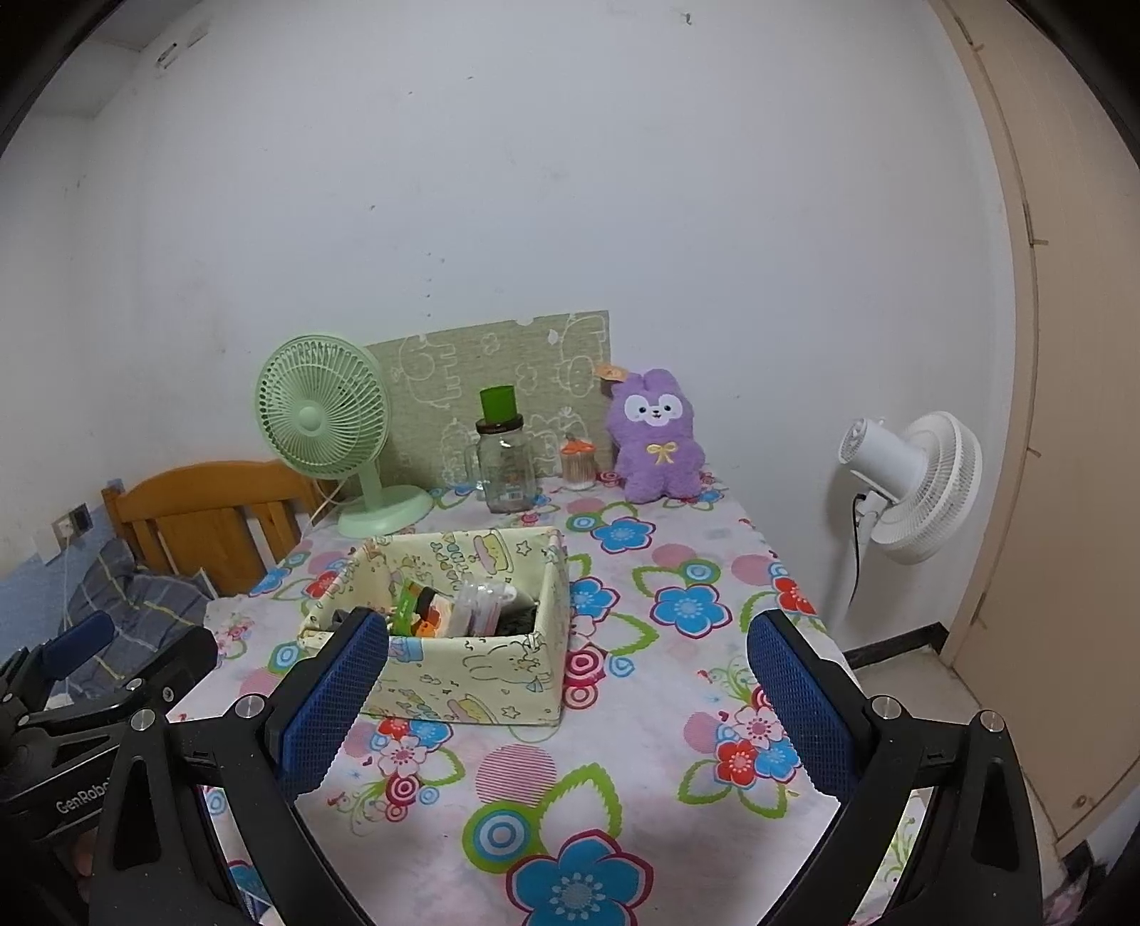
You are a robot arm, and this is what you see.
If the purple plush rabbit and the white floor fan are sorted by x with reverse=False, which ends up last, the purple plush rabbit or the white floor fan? the white floor fan
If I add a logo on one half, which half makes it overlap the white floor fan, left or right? right
